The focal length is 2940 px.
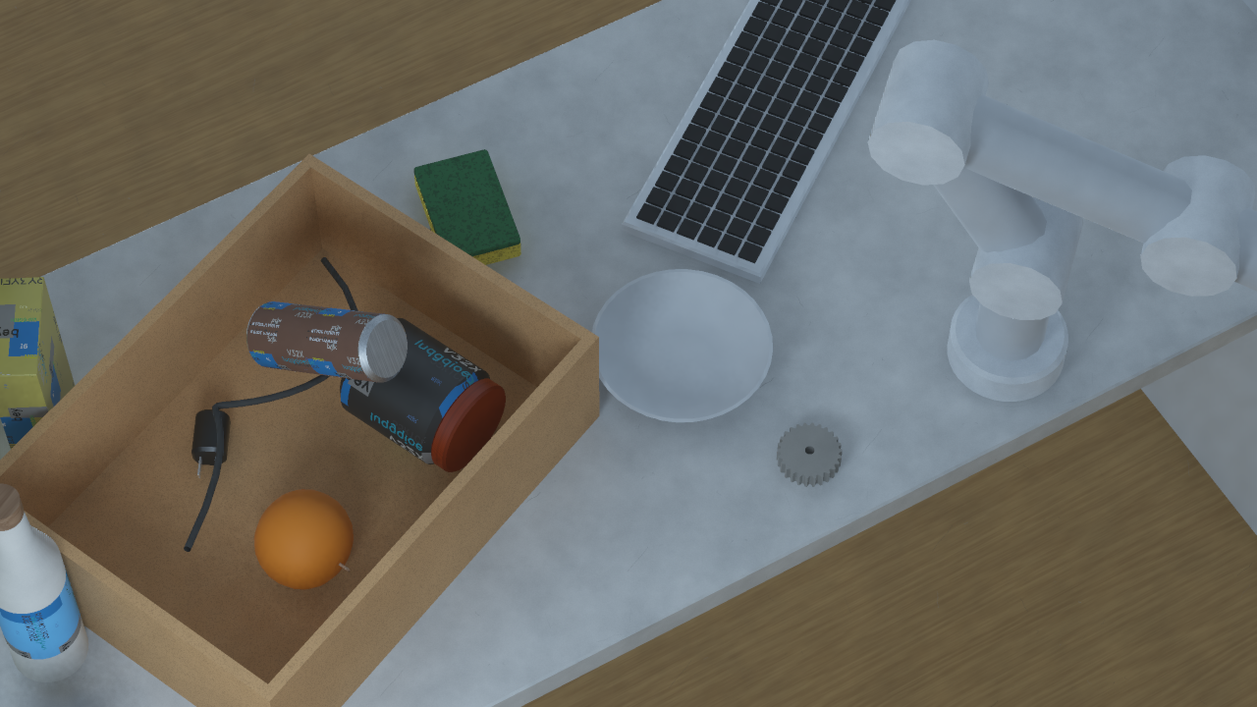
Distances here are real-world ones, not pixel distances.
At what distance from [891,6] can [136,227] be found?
1.058 meters

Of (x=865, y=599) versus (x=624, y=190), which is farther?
(x=865, y=599)

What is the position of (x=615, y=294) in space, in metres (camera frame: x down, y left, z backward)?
(-0.050, 0.011, -2.452)

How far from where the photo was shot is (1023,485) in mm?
3146

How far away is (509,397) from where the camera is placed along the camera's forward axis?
95.82 inches

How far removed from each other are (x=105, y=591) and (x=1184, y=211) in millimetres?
871

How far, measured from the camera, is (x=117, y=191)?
10.989 ft

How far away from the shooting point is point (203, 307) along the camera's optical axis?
238.9 centimetres

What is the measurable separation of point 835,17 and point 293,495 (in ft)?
2.287

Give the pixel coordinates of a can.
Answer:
(327, 341)

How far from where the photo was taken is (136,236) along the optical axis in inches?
99.36

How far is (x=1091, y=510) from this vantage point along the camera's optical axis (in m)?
3.130

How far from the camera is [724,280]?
2.460m

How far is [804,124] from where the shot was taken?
2.572 metres

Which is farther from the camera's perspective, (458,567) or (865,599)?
(865,599)

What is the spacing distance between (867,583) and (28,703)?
107.3 cm

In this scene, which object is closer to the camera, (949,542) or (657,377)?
(657,377)

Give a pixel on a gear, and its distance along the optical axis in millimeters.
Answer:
[809,455], 2392 millimeters

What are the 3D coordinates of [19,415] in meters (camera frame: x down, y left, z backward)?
(0.049, 0.477, -2.298)
